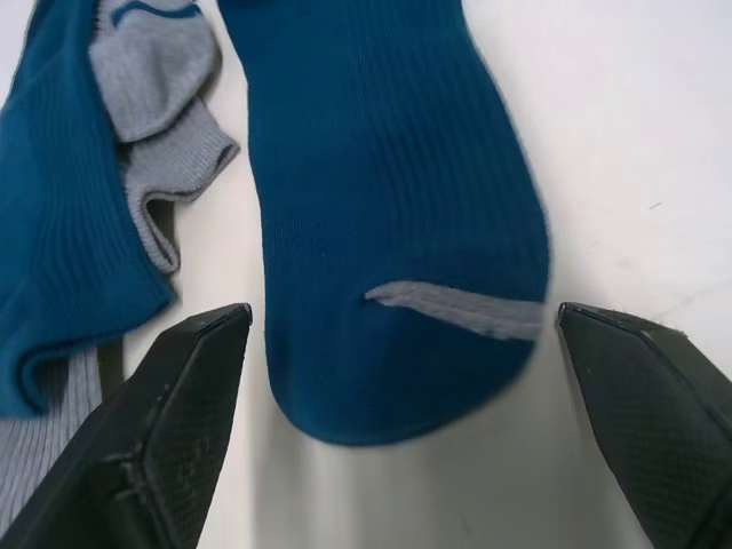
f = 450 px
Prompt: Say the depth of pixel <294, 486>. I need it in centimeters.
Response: 11.4 cm

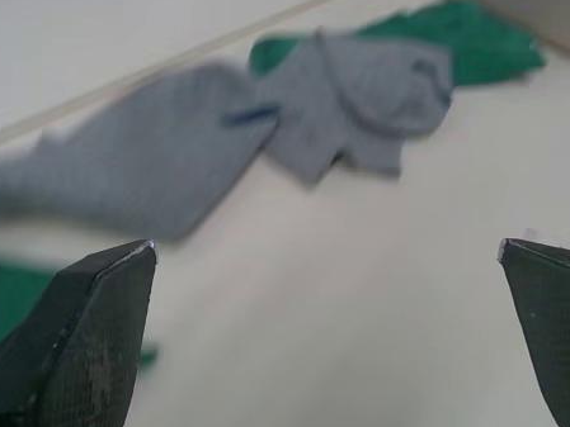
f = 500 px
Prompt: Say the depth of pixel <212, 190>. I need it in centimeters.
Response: 23.8 cm

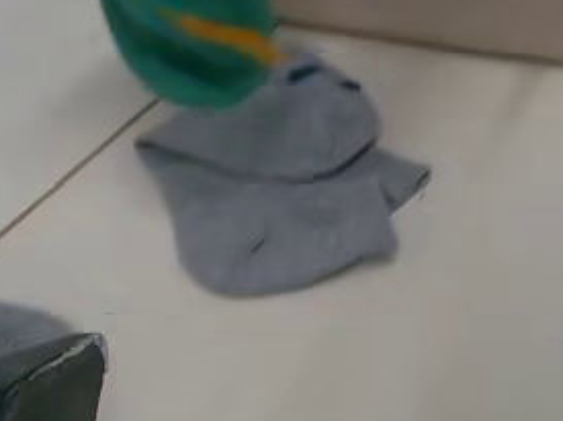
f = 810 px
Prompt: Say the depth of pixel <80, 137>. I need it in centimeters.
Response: 36.9 cm

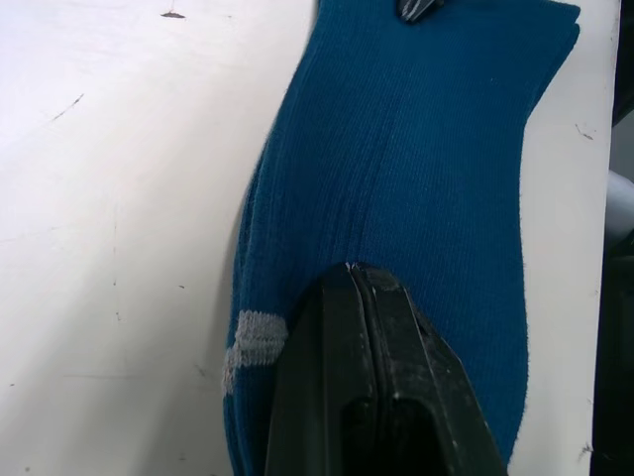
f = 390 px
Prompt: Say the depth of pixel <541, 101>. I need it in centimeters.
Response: 14.6 cm

